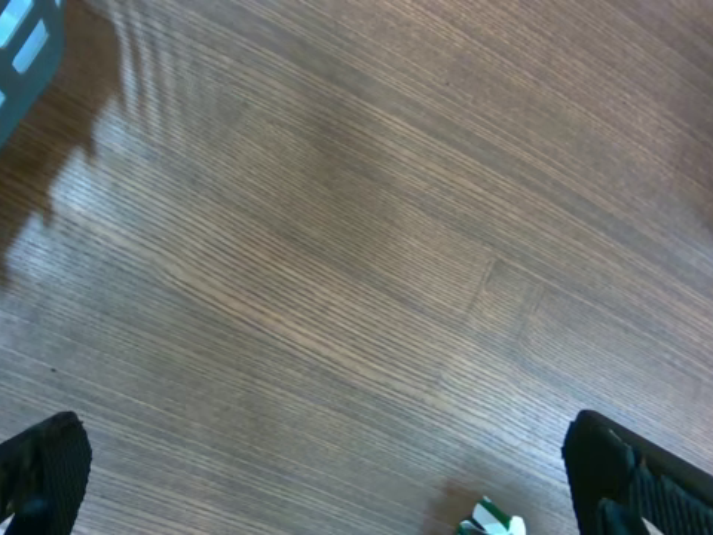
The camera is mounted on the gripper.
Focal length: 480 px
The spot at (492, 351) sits 28 cm from the camera.
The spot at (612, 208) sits 31 cm from the camera.
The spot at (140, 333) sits 23 cm from the camera.
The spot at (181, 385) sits 23 cm from the camera.
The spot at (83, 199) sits 23 cm from the camera.
